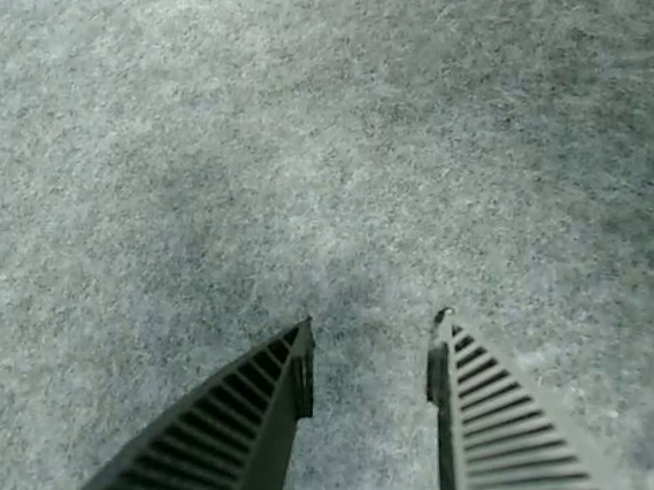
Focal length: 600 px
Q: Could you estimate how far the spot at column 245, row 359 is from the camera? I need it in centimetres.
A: Roughly 11.9 cm.
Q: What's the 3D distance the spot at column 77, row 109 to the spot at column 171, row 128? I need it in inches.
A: Roughly 2.0 in.
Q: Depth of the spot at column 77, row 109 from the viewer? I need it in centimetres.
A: Roughly 25.6 cm.
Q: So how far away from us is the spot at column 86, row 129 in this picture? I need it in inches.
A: Roughly 9.8 in.
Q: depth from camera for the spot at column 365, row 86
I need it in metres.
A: Roughly 0.209 m.
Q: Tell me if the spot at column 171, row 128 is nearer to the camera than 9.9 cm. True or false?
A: False.
